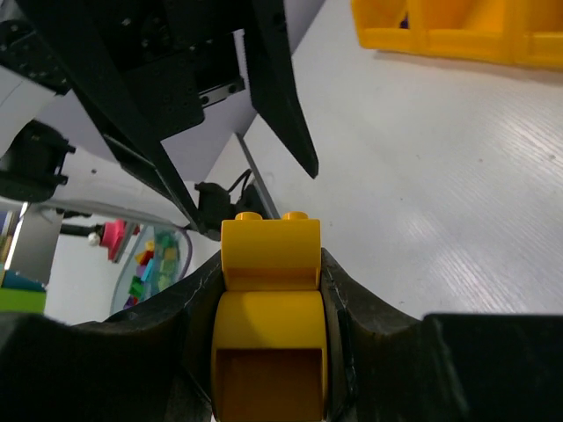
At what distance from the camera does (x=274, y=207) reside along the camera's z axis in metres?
0.651

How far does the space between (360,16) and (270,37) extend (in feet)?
1.244

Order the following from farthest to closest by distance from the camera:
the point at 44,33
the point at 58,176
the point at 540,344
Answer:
the point at 58,176 > the point at 44,33 > the point at 540,344

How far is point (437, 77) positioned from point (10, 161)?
0.528m

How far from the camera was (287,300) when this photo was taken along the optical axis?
4.12 inches

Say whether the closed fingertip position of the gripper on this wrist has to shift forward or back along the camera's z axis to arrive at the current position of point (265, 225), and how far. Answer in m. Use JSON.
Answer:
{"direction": "back", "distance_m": 0.033}

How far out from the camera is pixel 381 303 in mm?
84

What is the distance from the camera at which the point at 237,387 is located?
3.78 inches

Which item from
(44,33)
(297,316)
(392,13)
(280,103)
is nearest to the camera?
(297,316)

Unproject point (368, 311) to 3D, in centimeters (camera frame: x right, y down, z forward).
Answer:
(1.8, 2.3, 7.8)

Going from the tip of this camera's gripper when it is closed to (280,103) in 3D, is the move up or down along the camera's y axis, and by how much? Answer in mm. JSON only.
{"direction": "up", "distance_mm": 76}

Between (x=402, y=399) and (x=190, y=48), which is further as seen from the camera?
(x=190, y=48)

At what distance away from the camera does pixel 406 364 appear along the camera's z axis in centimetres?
3.9

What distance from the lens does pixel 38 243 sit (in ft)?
3.085

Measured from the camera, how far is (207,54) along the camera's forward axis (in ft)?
0.649

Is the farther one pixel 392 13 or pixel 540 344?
pixel 392 13

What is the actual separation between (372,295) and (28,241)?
108.0cm

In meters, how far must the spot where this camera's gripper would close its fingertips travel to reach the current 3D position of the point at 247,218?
0.030

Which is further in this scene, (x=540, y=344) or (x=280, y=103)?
(x=280, y=103)

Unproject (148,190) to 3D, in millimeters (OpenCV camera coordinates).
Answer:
(-207, -28, 508)

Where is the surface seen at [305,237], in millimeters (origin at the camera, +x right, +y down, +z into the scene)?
(6, 9, 114)

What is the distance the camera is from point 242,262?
11.2 cm

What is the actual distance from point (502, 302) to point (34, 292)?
2.683 metres

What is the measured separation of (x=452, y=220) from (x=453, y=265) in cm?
4.9

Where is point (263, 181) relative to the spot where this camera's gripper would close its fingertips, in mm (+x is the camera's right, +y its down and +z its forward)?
(-45, -75, 559)

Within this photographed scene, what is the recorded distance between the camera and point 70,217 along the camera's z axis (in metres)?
1.369

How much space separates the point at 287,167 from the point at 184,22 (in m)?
0.483
